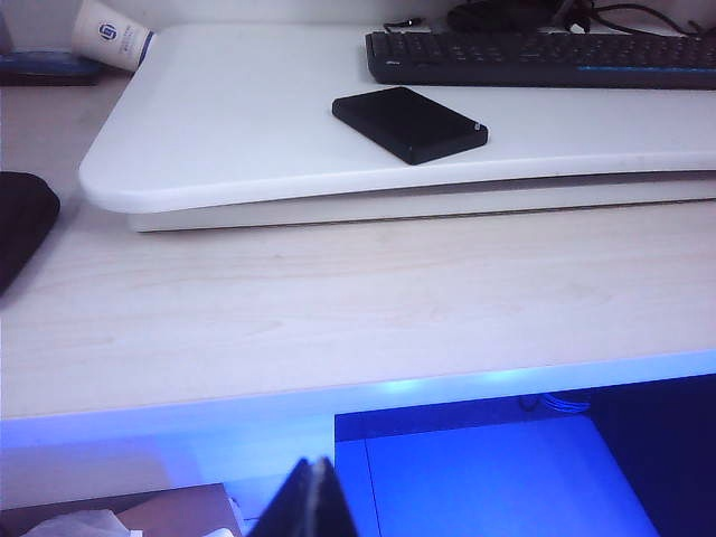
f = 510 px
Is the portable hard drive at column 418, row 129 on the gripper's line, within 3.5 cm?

no

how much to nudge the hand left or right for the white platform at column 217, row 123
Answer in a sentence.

The lateral offset of the white platform at column 217, row 123 from the gripper fingertips is 12.0 cm left.

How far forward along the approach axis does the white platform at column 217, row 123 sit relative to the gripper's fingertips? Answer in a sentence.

Depth-wise, along the approach, the white platform at column 217, row 123 lies in front of the fingers by 36.8 cm.

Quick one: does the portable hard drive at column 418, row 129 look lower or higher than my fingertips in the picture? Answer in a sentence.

In the picture, the portable hard drive at column 418, row 129 appears higher than the fingertips.

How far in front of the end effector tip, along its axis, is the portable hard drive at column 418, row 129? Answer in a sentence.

The portable hard drive at column 418, row 129 lies ahead of the gripper tips, along the gripper axis, by 34.2 cm.

